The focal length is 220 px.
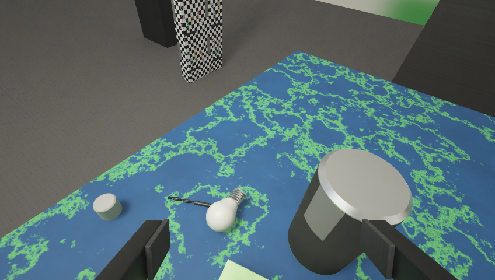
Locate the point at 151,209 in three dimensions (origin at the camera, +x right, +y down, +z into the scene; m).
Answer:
(-0.113, 0.082, 0.258)

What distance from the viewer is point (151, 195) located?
271 millimetres

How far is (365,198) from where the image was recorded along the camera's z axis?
14.6 centimetres

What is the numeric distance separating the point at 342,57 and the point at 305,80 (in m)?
2.102

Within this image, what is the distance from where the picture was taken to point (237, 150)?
334mm

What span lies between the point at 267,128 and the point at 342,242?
0.765 ft

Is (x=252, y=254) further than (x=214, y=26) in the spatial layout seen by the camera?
No

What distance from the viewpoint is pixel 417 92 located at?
0.497 meters

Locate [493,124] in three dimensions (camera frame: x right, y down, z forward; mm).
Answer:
(480, -30, 428)

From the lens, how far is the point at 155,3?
1.908 m

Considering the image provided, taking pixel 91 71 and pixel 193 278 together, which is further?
pixel 91 71

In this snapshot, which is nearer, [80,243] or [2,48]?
[80,243]

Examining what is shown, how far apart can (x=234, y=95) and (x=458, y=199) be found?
1.257 ft

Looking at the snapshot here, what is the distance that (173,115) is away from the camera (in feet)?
4.714

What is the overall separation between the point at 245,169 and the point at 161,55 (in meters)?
2.063

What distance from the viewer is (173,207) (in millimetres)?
261

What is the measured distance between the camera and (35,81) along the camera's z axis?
62.82 inches
